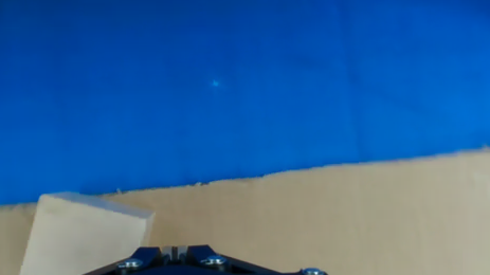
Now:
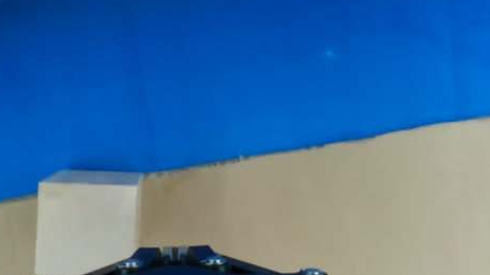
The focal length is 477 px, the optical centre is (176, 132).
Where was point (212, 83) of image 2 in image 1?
[90, 109]
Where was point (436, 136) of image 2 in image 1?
[334, 179]
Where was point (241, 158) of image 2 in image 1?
[119, 192]
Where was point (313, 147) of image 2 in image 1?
[198, 184]
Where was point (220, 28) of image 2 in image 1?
[101, 52]
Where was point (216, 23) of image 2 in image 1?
[97, 47]
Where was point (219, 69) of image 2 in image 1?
[98, 95]
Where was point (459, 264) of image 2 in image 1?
out of view
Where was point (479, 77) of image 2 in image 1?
[383, 115]
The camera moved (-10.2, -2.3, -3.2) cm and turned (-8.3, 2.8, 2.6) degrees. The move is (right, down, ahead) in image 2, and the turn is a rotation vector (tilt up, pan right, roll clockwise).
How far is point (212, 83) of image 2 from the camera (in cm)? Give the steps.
Same point in image 1: (90, 109)
Lens distortion: small
Without the rotation = (90, 109) rotated by (8.3, -2.8, -2.6) degrees = (61, 43)
Parallax in x = 61 - 212 = -151 px
Pixels from centre = 61 - 176 = -115 px
Depth = (focal length × move right - pixels from centre × move ahead) / parallax = (477 × (-10.2) - (-115) × (-3.2)) / (-151) = (-4865.4 - 368) / (-151) = -5233.4 / (-151) = 34.7 cm
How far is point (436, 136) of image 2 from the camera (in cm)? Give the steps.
Same point in image 1: (334, 179)
Lens distortion: small
Without the rotation = (334, 179) rotated by (8.3, -2.8, -2.6) degrees = (308, 103)
Parallax in x = 308 - 436 = -128 px
Pixels from centre = 308 - 176 = 132 px
Depth = (focal length × move right - pixels from centre × move ahead) / parallax = (477 × (-10.2) - 132 × (-3.2)) / (-128) = (-4865.4 - (-422.4)) / (-128) = -4443 / (-128) = 34.7 cm
